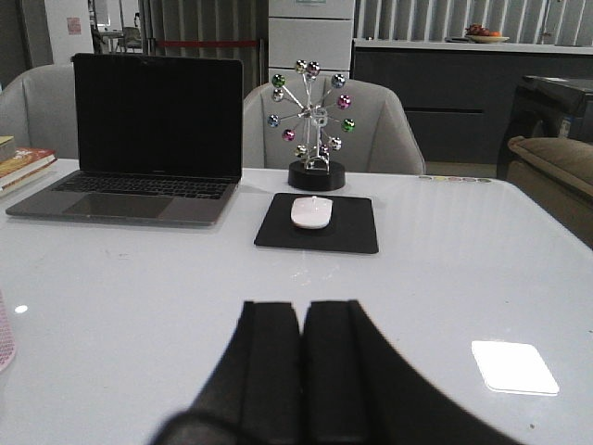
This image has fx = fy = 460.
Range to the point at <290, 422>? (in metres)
0.075 m
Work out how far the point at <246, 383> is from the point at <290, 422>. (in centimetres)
1.2 cm
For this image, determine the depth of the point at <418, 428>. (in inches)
2.8 in
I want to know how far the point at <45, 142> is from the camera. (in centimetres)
119.4 cm
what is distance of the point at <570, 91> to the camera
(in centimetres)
172.2 cm
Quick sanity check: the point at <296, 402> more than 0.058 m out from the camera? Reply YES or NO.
YES
